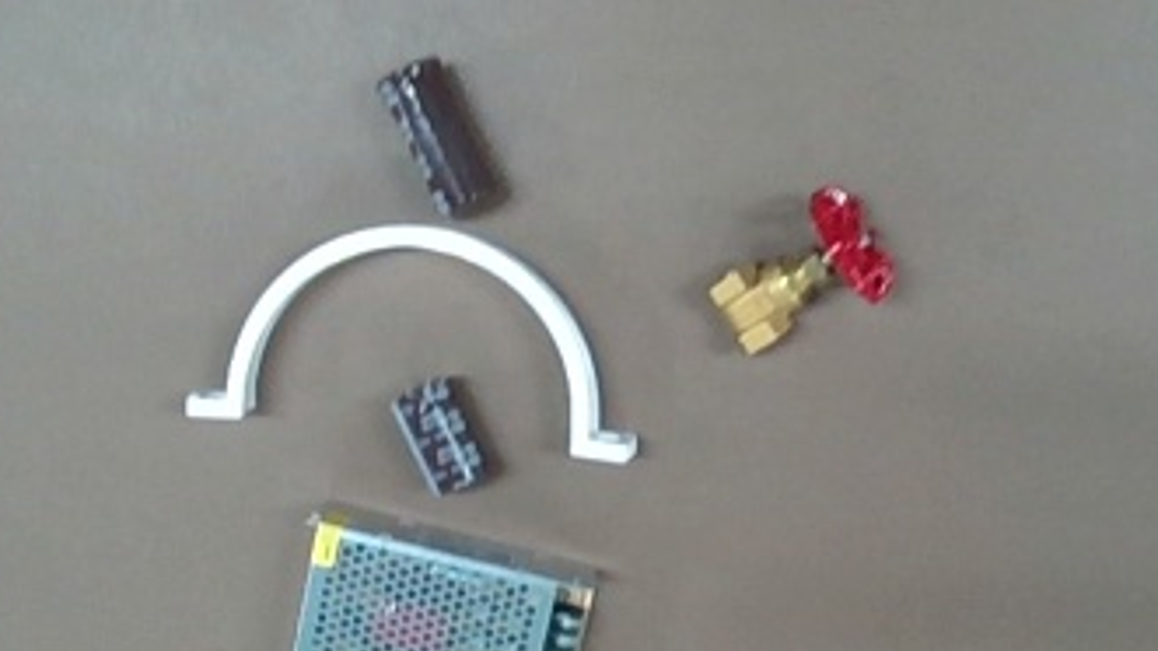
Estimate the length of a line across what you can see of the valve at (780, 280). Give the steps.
Actual size ≈ 7.0 cm
Edge pixels: (721, 310), (871, 235)
Size in the image = sqrt((871 - 721)^2 + (310 - 235)^2) = 168 px
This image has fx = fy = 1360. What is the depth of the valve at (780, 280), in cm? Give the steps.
Depth = focal length * actual size / size in the image = 1360 * 7.0 / 168 = 56.7 cm
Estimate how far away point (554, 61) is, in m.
0.580
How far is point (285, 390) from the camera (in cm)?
62.1
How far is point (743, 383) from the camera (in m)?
0.609
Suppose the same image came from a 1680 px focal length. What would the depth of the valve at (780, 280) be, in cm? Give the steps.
Depth = focal length * actual size / size in the image = 1680 * 7.0 / 168 = 70.0 cm
